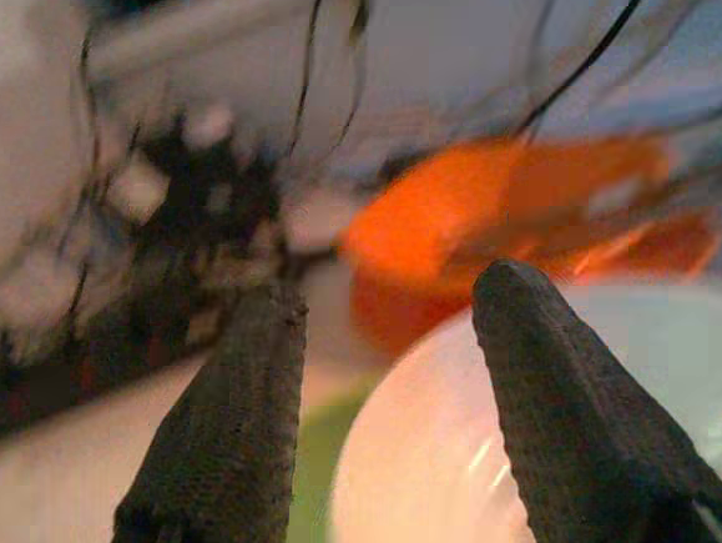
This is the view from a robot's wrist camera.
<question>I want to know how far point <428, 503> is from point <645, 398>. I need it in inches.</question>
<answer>5.7 in</answer>
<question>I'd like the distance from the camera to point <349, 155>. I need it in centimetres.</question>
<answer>56.1 cm</answer>
